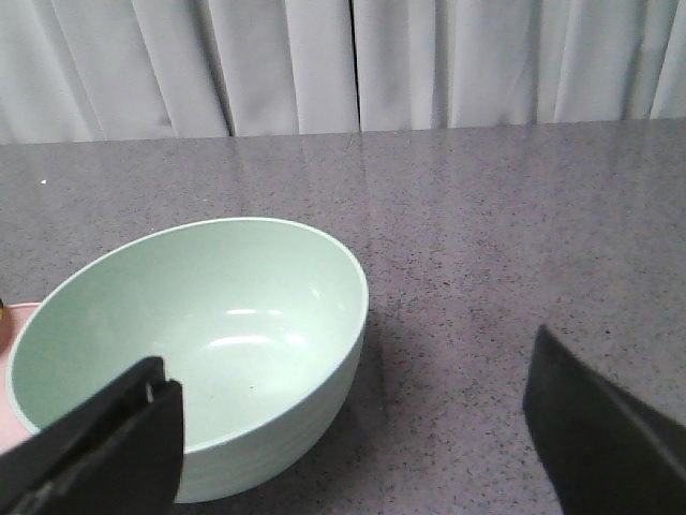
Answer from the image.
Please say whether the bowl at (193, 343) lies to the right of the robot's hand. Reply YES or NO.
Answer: NO
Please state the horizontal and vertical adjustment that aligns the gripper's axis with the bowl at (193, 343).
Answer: left by 11.2cm and down by 13.4cm
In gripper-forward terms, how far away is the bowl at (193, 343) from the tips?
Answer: around 24.1cm
